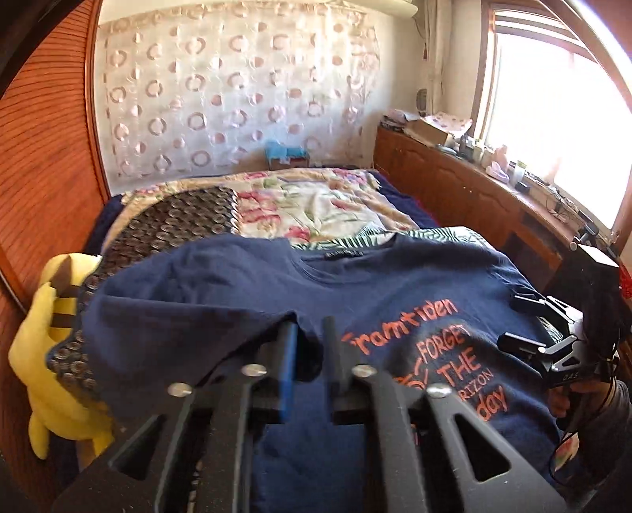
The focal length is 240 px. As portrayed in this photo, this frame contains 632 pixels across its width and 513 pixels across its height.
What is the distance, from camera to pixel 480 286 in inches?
13.03

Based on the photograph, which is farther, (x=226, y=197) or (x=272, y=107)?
(x=272, y=107)

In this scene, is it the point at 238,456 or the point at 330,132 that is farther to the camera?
the point at 330,132

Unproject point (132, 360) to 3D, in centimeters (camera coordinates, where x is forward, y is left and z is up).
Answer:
(12.5, 12.1, -6.4)

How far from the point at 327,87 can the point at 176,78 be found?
114.1cm

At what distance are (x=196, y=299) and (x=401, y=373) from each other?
0.207 metres

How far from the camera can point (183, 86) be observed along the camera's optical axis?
47.16 inches

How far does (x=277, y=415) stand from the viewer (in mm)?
62

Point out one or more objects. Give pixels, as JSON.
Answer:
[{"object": "t-shirt", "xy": [190, 308]}]

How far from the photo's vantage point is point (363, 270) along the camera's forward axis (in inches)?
13.20

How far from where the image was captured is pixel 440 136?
1.374 m

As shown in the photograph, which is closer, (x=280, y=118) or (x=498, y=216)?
(x=498, y=216)

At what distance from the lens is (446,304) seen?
0.969ft

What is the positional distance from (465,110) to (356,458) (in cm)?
219.1

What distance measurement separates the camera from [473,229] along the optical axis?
1.244m

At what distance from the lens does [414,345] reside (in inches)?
9.56

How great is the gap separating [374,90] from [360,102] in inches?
7.51

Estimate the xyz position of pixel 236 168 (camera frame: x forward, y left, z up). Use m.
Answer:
(1.762, 0.583, 0.773)
